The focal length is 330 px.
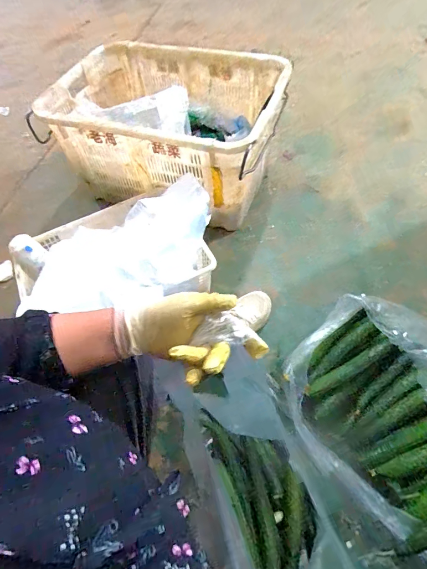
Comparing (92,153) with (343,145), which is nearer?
(92,153)

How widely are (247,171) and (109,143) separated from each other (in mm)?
398

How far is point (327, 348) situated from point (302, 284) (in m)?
0.24

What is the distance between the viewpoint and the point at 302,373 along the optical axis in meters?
0.70

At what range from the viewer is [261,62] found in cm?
102.3

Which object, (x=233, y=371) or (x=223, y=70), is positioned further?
(x=223, y=70)

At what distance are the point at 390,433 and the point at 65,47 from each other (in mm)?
2379

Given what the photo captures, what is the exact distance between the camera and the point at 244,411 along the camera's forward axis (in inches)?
33.06

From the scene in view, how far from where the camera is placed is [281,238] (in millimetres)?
1089

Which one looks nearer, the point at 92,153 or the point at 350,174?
the point at 92,153

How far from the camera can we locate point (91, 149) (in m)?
0.97

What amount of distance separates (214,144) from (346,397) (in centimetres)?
65.6

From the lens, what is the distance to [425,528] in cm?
58.1

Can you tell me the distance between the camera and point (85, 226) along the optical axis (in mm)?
939

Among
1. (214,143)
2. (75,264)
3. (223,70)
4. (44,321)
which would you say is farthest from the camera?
(223,70)

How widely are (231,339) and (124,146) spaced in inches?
29.40

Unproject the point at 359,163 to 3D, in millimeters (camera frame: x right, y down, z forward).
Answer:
(553, -463, 1259)

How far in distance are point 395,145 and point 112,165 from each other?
1.08 meters

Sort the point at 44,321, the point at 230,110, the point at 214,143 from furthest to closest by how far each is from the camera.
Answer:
the point at 230,110, the point at 214,143, the point at 44,321

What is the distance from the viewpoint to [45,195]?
122.4 centimetres

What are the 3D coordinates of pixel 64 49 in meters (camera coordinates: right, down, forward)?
(-0.858, -1.353, 1.879)

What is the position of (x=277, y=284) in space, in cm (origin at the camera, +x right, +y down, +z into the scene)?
(18.6, -0.1, 97.8)

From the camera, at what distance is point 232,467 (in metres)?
0.70
